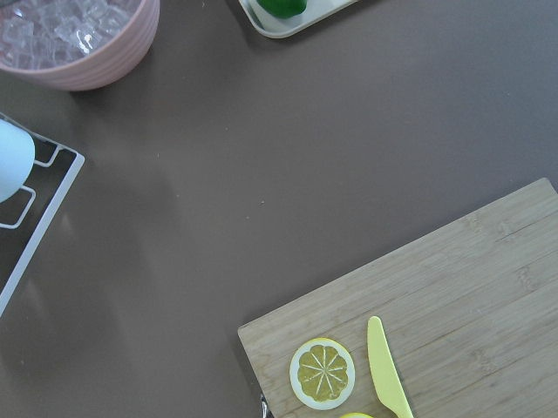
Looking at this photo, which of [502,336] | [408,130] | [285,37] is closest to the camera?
[502,336]

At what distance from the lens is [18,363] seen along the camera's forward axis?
0.407 metres

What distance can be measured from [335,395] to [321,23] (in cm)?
39.9

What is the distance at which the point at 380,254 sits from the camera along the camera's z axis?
0.402m

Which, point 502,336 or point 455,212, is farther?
point 455,212

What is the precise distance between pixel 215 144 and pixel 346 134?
0.469 feet

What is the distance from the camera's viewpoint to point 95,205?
0.441 meters

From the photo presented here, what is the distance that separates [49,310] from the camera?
417 mm

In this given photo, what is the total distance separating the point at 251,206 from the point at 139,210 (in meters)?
0.121

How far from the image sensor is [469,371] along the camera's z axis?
14.12 inches

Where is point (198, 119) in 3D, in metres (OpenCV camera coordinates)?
(-0.091, -0.103, 0.456)

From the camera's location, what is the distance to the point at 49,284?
0.424m

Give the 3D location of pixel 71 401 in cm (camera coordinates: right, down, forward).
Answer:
(-20.2, 18.5, 39.3)

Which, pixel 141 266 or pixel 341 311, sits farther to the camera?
pixel 141 266

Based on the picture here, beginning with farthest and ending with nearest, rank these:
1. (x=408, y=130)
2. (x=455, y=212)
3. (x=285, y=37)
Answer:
(x=285, y=37) → (x=408, y=130) → (x=455, y=212)

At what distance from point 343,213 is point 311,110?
0.122 m

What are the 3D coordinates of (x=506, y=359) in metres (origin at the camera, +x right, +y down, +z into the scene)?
(0.201, 0.131, 0.358)

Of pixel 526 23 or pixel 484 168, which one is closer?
pixel 484 168

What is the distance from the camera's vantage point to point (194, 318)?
1.321ft

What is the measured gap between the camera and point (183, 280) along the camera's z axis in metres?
0.413

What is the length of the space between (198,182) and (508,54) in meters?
0.366

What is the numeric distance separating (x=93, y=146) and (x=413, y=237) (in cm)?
36.2

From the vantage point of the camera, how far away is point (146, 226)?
0.431 m
